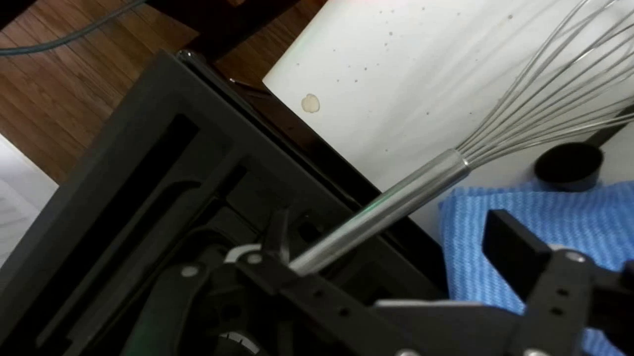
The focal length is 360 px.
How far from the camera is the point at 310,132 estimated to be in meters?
0.26

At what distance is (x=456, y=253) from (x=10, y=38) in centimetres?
155.7

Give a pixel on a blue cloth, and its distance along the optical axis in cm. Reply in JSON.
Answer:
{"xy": [544, 212], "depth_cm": 22.1}

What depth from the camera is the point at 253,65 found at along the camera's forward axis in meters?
1.16

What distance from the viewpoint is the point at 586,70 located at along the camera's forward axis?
0.734 ft

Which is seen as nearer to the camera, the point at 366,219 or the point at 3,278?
the point at 366,219

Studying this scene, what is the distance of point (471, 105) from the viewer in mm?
237

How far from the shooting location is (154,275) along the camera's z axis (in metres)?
0.26

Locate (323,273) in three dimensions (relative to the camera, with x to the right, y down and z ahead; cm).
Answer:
(0.3, 6.0, 23.5)

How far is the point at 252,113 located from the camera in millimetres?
253

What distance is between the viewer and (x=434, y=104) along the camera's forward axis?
0.786 ft

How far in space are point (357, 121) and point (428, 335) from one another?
7.06 inches

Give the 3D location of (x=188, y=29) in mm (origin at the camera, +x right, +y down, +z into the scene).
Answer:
(-410, -474, 1139)

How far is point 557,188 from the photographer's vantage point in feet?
0.72

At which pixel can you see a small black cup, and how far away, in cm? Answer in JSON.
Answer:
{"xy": [569, 165], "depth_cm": 21.9}

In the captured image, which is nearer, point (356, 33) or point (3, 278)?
point (356, 33)

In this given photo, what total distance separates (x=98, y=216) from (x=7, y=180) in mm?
1270

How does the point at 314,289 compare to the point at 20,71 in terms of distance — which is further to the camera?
the point at 20,71

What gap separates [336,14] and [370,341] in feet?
0.71
